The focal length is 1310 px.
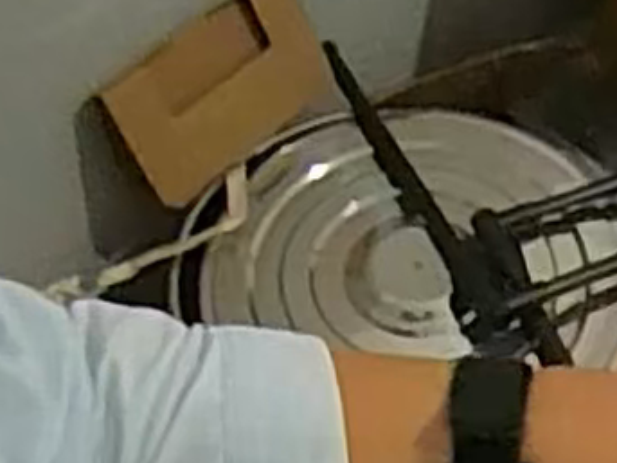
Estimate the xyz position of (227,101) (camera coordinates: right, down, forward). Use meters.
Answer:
(-0.078, -0.124, 1.263)

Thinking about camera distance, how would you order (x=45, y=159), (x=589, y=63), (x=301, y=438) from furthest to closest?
(x=589, y=63) → (x=45, y=159) → (x=301, y=438)

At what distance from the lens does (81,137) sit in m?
1.217

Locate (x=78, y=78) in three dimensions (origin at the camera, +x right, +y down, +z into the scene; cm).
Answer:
(-21.2, -14.1, 121.3)

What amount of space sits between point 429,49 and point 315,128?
27.6cm

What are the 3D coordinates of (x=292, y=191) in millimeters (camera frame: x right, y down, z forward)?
(-15, -38, 1253)

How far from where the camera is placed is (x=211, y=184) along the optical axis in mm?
1265

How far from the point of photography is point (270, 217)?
4.127ft

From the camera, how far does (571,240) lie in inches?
48.35

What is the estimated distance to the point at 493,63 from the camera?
1395 mm

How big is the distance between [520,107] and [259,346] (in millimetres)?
1033

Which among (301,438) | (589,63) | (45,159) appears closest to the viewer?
(301,438)

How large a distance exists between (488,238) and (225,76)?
294 mm

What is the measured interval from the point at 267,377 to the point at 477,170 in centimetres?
87.5

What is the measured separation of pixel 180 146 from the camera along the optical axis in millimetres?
1266

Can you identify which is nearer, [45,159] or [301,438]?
[301,438]

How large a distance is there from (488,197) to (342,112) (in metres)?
0.169

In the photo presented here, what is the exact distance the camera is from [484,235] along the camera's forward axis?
122.1 cm

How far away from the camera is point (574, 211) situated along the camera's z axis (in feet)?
4.064

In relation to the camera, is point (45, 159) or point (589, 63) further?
point (589, 63)

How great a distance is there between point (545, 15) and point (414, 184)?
0.815ft

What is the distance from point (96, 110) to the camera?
1203mm
